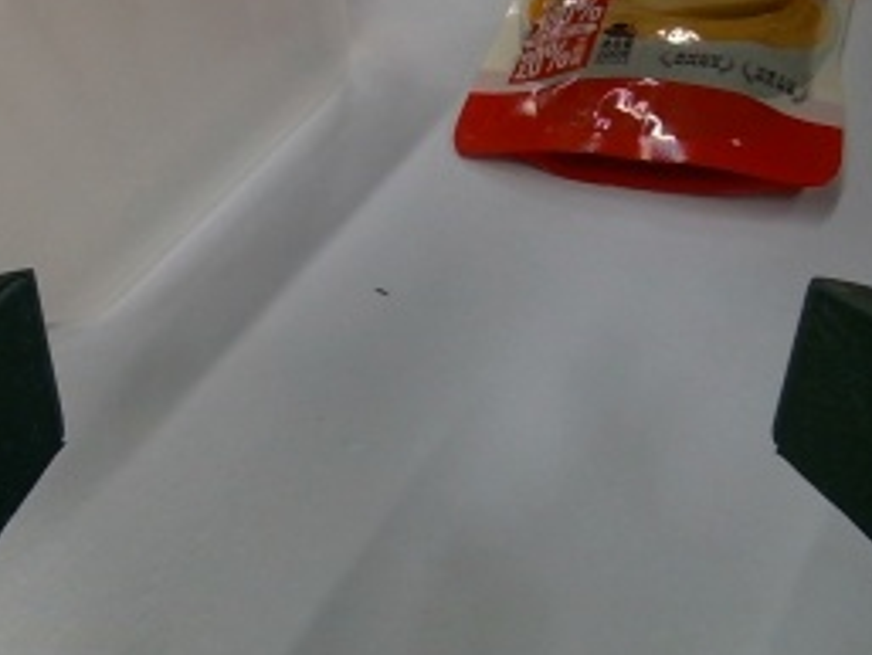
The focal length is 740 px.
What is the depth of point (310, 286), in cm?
19.0
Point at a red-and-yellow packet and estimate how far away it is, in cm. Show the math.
Pixel: (683, 52)
Opposite edges: (507, 15), (840, 54)
Apparent span = √((840 − 507)² + (54 − 15)²) = 335 px
True span ≈ 9.0 cm
Depth = focal length × true span / apparent span = 740 × 9.0 / 335 = 19.9 cm
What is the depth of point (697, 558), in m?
0.135
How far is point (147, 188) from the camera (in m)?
0.185
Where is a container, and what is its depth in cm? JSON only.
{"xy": [18, 62], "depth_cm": 14.1}
